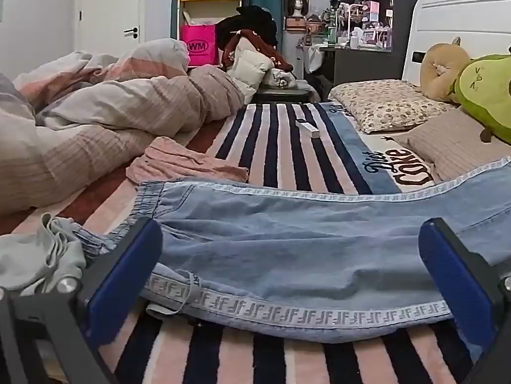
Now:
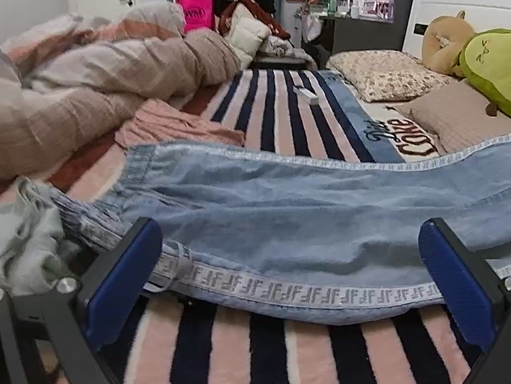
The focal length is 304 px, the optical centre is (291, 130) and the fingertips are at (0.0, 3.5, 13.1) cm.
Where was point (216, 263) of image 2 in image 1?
[223, 289]
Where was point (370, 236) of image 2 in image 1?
[362, 264]
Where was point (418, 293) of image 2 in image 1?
[405, 314]
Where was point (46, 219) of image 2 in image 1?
[69, 251]
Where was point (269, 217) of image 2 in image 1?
[271, 249]
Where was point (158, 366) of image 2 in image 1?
[171, 379]
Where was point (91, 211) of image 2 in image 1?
[108, 243]
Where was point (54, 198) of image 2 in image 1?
[76, 232]
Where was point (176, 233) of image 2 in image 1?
[186, 263]
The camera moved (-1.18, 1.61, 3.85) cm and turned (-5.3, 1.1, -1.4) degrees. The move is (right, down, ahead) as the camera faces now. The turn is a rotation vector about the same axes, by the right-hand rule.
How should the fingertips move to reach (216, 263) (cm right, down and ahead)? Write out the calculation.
Match in image 1: (223, 289)
Lens distortion: too large to triangulate
Depth by eye ≈ 25.3 cm
Right of the camera ≈ -6.8 cm
Down from the camera ≈ 12.1 cm
Offset = (right, down, depth) − fingertips = (-6.8, 12.1, 25.3) − (0.0, 3.5, 13.1) = (-6.8, 8.6, 12.2) cm
Between the fingers? no
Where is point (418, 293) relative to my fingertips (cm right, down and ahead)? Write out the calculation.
Match in image 1: (405, 314)
Lens distortion: large, but it has little effect on this depth
With the camera's turn undone = (405, 314) rotated by (5.3, -1.1, 1.4) degrees = (389, 279)
Disparity in x = 389 − 418 = -29 px
Pixels from centre = 389 − 291 = 98 px
Depth = (focal length × move right − pixels from centre × move ahead) ÷ disparity = (304 × (-1.18) − 98 × 3.85) ÷ (-29) = (-358.72 − 377.3) ÷ (-29) = -736.02 ÷ (-29) = 25.4 cm
Right of the camera ≈ 12.8 cm
Down from the camera ≈ 16.4 cm
Offset = (right, down, depth) − fingertips = (12.8, 16.4, 25.4) − (0.0, 3.5, 13.1) = (12.8, 12.9, 12.3) cm
Between the fingers? no
